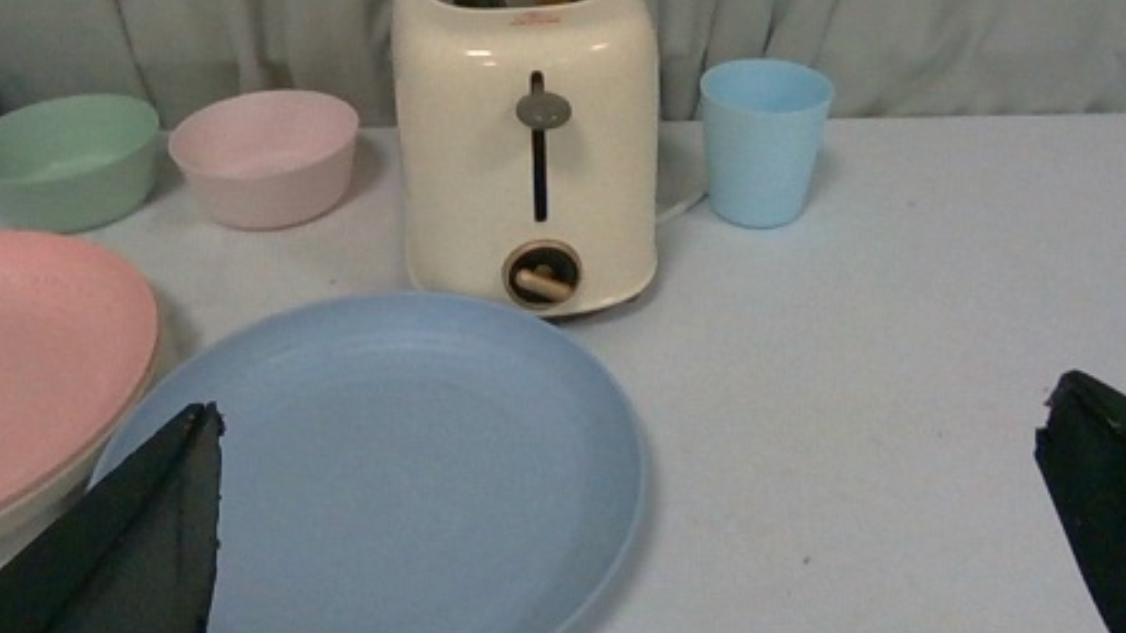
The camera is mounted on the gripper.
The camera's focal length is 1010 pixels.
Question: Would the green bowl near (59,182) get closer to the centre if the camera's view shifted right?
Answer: No.

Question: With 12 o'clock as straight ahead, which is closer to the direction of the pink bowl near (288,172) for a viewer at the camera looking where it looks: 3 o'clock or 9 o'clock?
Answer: 9 o'clock.

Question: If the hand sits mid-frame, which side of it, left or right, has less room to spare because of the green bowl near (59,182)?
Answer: Left.

